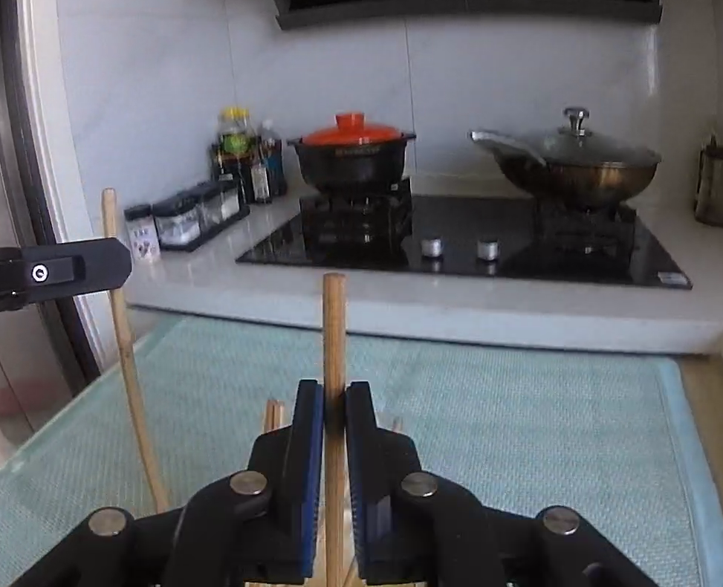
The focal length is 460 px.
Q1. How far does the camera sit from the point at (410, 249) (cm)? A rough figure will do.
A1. 76 cm

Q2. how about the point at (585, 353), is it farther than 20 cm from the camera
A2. yep

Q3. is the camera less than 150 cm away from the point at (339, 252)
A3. yep

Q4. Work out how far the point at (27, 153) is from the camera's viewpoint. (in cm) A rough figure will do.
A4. 60 cm

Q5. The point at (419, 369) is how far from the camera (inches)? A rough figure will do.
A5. 22 in

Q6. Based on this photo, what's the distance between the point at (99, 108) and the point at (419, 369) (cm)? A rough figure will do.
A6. 72 cm

